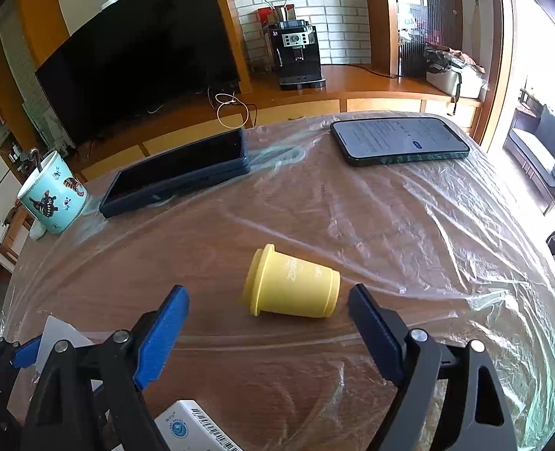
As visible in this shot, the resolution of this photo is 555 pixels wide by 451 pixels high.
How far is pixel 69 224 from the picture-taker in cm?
20.5

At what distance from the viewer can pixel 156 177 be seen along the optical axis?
0.625ft

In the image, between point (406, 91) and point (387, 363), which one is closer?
point (387, 363)

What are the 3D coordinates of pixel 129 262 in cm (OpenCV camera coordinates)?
(-11.6, 2.9, 15.5)

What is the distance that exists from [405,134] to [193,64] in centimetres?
115.1

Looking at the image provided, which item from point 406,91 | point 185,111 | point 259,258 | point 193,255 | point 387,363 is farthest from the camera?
point 185,111

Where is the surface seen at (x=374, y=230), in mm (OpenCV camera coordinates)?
(62, 3, 141)

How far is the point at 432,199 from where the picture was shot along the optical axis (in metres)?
0.15

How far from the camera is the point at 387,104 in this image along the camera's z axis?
954 millimetres

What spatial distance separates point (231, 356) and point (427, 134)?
0.25m

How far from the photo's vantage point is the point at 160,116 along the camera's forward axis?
43.96 inches

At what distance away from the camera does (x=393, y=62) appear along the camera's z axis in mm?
983

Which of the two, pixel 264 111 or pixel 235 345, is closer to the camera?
pixel 235 345

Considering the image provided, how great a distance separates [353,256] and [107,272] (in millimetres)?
189

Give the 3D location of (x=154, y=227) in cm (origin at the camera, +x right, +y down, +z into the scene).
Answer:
(-10.1, 0.1, 17.2)

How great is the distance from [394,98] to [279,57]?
0.59 meters

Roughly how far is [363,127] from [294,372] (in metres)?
0.21

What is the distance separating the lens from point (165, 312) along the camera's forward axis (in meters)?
0.08

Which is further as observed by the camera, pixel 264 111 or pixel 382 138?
pixel 264 111

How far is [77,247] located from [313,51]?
45.57 inches

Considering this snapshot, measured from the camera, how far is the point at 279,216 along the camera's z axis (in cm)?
15.9

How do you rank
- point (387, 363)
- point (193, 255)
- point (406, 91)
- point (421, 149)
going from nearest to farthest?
point (387, 363), point (193, 255), point (421, 149), point (406, 91)

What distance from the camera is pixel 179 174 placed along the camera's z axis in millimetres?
183
